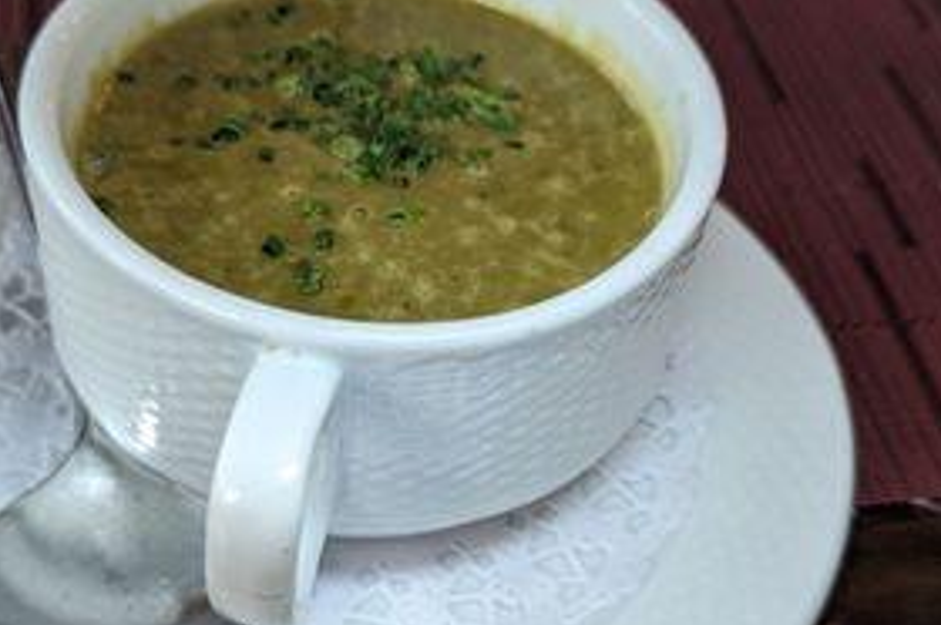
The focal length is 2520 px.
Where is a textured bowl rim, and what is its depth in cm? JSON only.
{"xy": [374, 334], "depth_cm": 36.0}
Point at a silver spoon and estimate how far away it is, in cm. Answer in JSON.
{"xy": [92, 542], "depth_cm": 38.7}
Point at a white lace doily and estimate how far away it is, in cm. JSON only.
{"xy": [357, 579], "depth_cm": 39.7}
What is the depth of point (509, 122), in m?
0.437
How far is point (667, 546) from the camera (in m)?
0.402
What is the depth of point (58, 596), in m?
0.379
